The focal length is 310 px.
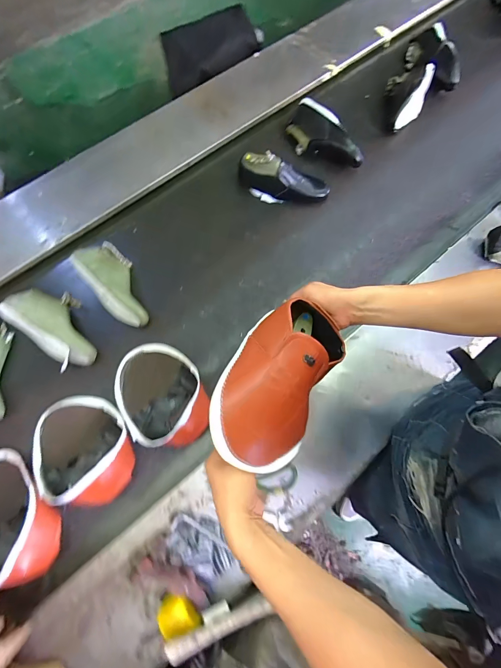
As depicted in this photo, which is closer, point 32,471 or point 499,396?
point 499,396

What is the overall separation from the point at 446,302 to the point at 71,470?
781mm

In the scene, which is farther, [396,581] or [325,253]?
[396,581]

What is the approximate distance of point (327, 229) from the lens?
2.816 ft

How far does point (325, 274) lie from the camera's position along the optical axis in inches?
32.92

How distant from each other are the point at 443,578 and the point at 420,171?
0.974 metres

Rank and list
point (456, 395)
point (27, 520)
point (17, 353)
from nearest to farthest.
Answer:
1. point (456, 395)
2. point (27, 520)
3. point (17, 353)

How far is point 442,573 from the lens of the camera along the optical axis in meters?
0.477

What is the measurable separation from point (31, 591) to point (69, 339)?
480 mm

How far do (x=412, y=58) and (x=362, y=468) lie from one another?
1165 mm

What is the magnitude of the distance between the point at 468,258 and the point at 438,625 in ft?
2.558

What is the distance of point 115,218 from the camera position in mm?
849

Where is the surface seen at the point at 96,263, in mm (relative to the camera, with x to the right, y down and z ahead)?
(-376, -173, 761)

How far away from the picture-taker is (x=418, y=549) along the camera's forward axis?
53.7 cm

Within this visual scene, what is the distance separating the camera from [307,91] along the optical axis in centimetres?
94.1

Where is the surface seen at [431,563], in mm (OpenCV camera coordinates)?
(296, 372, 503)

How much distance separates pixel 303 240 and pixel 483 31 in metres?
0.888

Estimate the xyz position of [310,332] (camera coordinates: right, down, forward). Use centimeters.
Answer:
(9.2, -0.4, 47.3)

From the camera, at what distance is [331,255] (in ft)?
2.765

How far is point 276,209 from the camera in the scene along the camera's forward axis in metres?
0.892

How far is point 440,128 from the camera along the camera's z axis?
37.00 inches

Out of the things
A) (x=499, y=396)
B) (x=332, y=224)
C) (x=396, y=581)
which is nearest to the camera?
(x=499, y=396)

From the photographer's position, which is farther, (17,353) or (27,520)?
(17,353)
